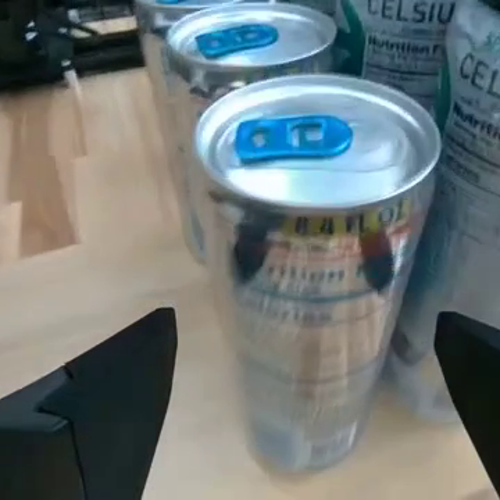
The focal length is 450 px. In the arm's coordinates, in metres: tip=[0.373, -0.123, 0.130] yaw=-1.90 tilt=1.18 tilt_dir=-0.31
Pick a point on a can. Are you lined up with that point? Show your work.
Can: pixel (317, 145)
Spot straight below the gripper: (318, 326)
Offset right in the picture ≈ 0.000 m
Offset up in the picture ≈ 0.019 m
Picture right, in the arm's axes = (cos(yaw), sin(yaw)) = (cos(-1.90), sin(-1.90)) = (-0.323, -0.946)
Picture up, in the arm's axes = (-sin(yaw), cos(yaw)) = (0.946, -0.323)
Move = offset right × picture right + offset up × picture up = 0.000 × (-0.323, -0.946) + 0.019 × (0.946, -0.323) = (0.018, -0.006) m
New position = tip + move = (0.373, -0.123) + (0.018, -0.006) = (0.391, -0.129) m
Distance to move = √(0.018² + (-0.006)²) = 0.019 m
Lined up (within 0.02 m)? 0.019 < 0.02, so yes
